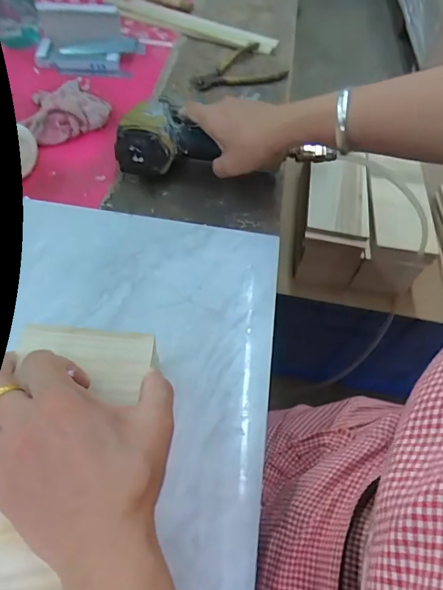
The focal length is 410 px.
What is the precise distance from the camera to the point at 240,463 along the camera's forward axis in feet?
1.097

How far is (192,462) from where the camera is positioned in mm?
331

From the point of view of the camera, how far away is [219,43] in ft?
2.285

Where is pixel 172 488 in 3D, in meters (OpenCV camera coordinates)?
(-0.038, 0.149, 0.317)

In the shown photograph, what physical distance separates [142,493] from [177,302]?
0.704 ft

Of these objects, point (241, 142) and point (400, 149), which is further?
point (241, 142)

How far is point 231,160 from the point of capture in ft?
1.441

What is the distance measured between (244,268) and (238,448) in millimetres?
182

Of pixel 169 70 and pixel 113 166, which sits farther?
pixel 169 70

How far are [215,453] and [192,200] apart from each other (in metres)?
0.295

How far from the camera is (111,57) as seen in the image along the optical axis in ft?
2.081

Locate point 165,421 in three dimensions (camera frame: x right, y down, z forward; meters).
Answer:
(-0.035, 0.078, 0.255)

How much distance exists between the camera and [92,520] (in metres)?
0.207

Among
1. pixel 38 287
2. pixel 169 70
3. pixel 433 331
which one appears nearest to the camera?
pixel 38 287

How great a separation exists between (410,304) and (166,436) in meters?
0.617

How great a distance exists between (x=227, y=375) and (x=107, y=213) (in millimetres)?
231

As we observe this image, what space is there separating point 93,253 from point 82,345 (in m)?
0.149

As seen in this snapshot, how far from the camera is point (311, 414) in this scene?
0.451 m

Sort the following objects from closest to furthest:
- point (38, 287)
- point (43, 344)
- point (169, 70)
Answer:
point (43, 344), point (38, 287), point (169, 70)

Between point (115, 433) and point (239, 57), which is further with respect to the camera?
point (239, 57)

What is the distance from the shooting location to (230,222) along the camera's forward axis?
48.8 cm

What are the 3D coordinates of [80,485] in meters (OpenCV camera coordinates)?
(-0.074, 0.100, 0.216)

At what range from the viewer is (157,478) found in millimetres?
232
